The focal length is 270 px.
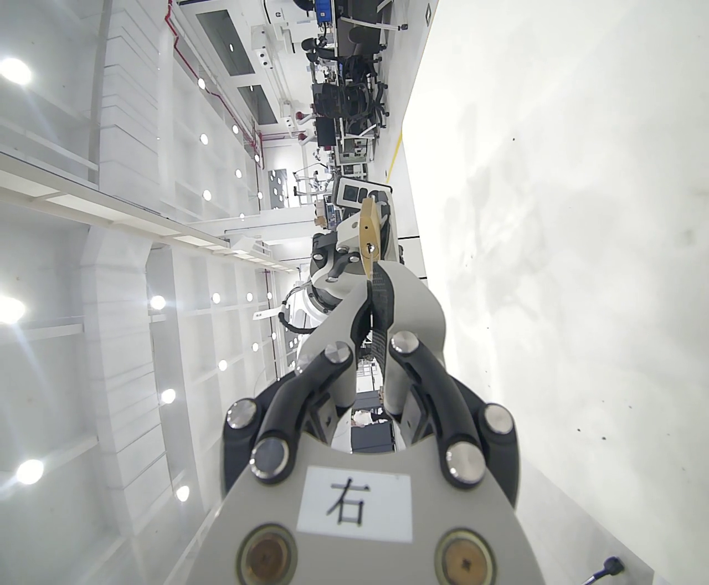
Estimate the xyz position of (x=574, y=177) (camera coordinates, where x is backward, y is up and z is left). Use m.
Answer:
(-0.177, 0.071, -0.151)

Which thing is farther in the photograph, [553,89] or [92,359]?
[92,359]

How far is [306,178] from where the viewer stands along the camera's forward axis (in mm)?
5872

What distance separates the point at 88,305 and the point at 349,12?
4.205m

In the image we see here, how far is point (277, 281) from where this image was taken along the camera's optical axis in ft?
21.727

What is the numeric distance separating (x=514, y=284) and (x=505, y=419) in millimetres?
238

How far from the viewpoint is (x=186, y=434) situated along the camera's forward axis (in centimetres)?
352.1

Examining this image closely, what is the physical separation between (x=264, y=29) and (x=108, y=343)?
516.5 centimetres

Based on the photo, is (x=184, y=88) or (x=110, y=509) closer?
(x=110, y=509)

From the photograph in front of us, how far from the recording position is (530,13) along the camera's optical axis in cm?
18.2

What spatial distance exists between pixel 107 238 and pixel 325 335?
3971 mm

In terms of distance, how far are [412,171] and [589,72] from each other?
0.425 m

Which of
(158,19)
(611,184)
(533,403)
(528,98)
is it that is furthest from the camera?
(158,19)

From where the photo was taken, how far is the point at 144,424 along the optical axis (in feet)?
10.020

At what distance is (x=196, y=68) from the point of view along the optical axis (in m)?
4.358

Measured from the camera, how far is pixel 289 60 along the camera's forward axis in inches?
181.75

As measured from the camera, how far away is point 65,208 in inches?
92.11

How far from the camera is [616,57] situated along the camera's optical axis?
0.130 m

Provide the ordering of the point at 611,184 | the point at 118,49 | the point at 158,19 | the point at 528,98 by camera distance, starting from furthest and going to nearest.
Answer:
the point at 158,19 → the point at 118,49 → the point at 528,98 → the point at 611,184

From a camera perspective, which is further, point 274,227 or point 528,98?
point 274,227

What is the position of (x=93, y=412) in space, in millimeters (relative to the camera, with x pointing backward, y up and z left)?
(-2642, -1429, 2833)

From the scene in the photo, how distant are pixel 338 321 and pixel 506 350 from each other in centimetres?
28.0

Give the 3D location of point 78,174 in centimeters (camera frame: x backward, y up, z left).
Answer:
(-260.0, 112.8, 295.0)
